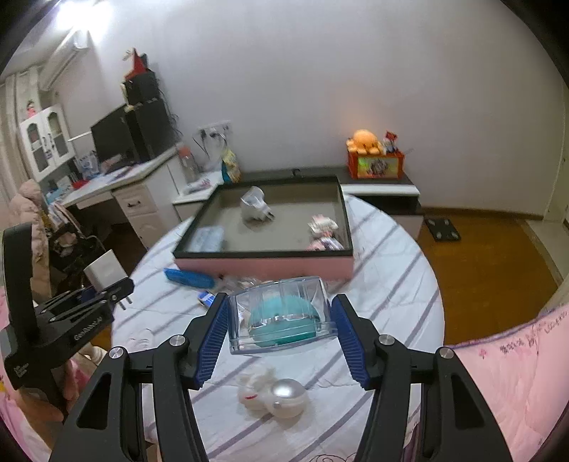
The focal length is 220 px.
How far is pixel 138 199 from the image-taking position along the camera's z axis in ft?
3.51

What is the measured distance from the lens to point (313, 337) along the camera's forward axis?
0.10m

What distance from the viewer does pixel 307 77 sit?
101.1 centimetres

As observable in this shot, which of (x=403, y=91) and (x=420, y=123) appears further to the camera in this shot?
(x=420, y=123)

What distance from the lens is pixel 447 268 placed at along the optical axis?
3.519 feet

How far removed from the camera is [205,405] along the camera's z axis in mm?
193

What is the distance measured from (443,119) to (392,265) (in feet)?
4.73

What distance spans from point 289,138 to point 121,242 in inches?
75.10

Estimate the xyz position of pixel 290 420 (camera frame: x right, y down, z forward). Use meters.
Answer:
(0.011, 0.186, 0.176)

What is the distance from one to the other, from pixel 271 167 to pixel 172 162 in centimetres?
67.5

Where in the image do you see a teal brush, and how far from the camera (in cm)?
(281,316), 9.8 cm

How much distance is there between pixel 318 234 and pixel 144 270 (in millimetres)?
351

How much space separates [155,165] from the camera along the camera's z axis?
1.07 meters

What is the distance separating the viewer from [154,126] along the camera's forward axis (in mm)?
1067

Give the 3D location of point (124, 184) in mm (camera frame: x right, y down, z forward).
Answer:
(-907, -344, 1014)

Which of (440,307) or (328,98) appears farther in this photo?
(328,98)

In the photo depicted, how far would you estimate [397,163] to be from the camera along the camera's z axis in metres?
1.09

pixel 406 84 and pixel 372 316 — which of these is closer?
pixel 372 316
